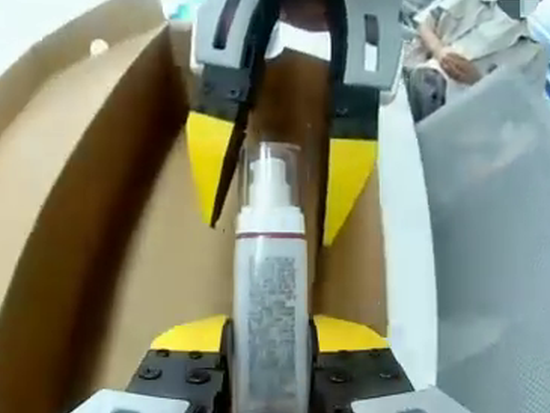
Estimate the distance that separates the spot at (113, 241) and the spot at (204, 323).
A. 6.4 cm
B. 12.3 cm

B

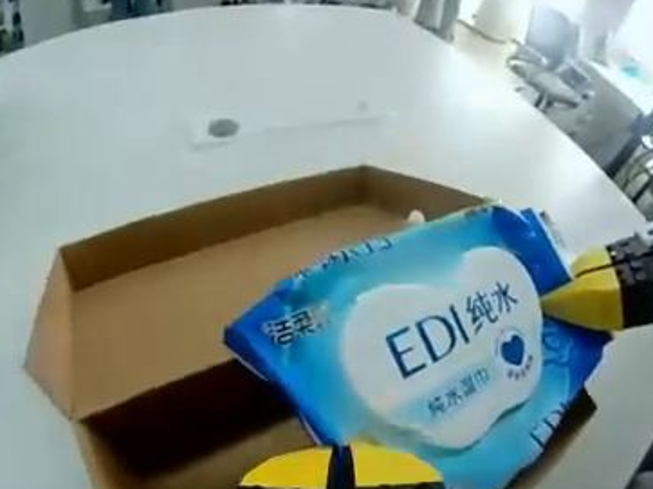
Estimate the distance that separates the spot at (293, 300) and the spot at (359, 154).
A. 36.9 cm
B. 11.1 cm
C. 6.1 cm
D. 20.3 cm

A

